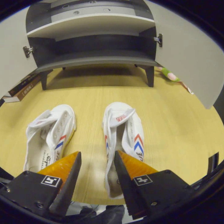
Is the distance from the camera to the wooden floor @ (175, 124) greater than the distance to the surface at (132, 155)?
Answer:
Yes
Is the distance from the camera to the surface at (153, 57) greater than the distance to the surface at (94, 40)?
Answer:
No
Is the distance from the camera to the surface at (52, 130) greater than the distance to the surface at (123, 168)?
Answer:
Yes
